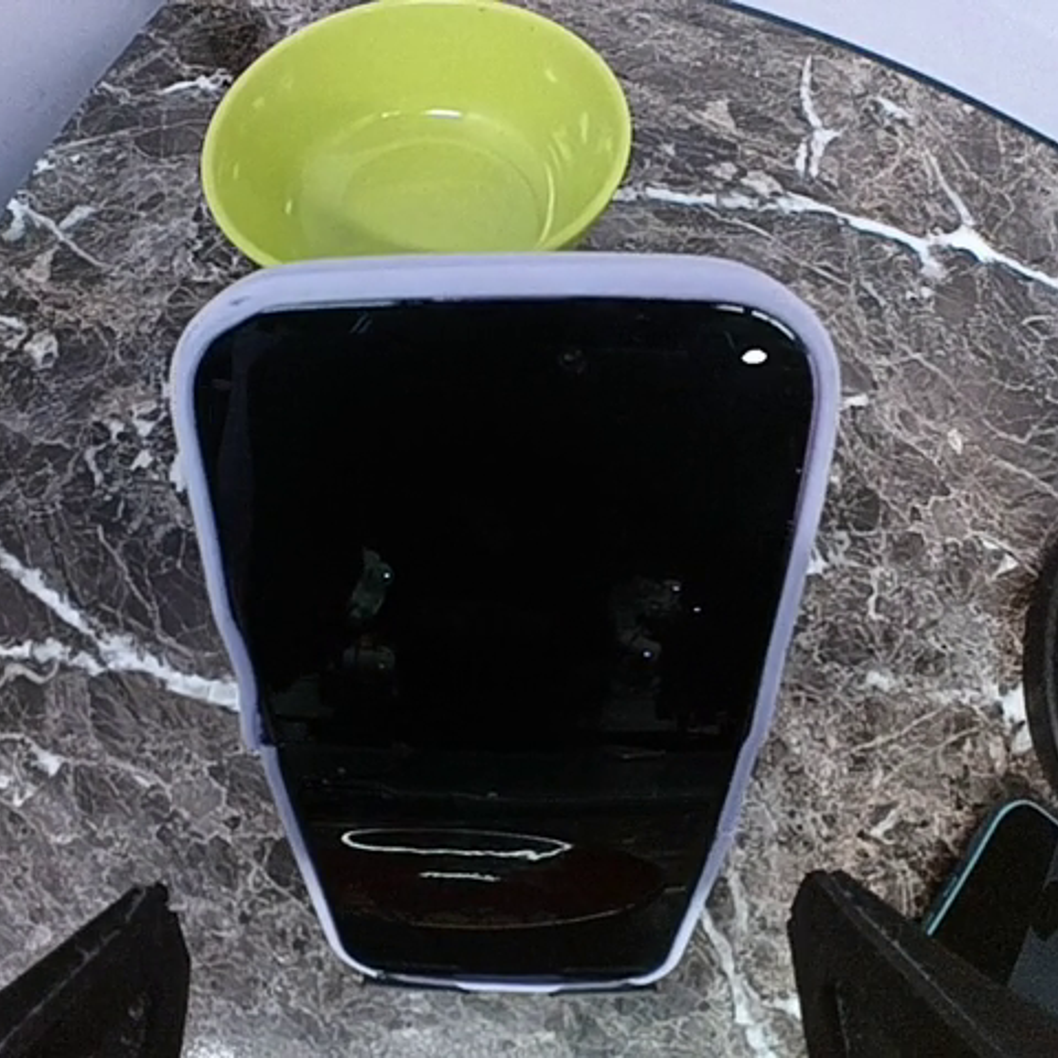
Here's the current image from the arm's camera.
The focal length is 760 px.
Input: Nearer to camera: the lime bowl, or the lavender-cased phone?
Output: The lavender-cased phone.
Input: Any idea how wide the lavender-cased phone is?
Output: 0.075m.
